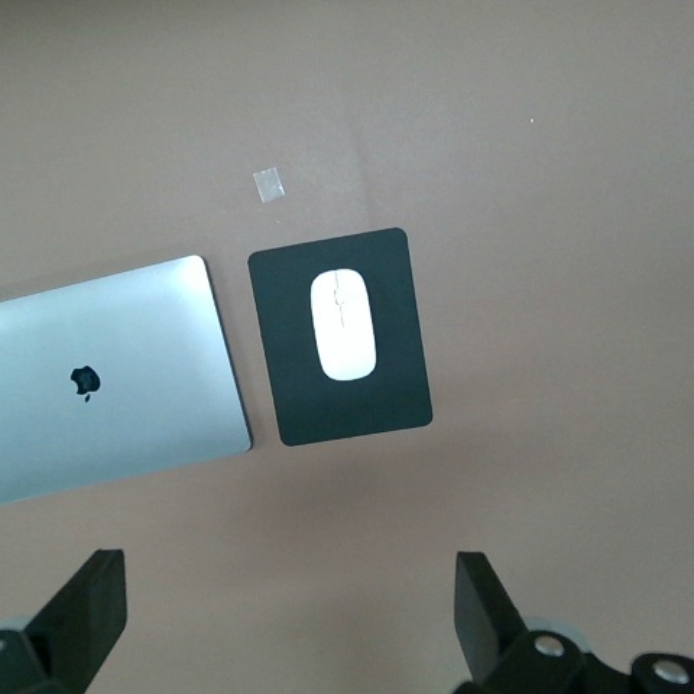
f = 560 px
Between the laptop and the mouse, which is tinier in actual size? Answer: the mouse
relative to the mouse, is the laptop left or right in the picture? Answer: left
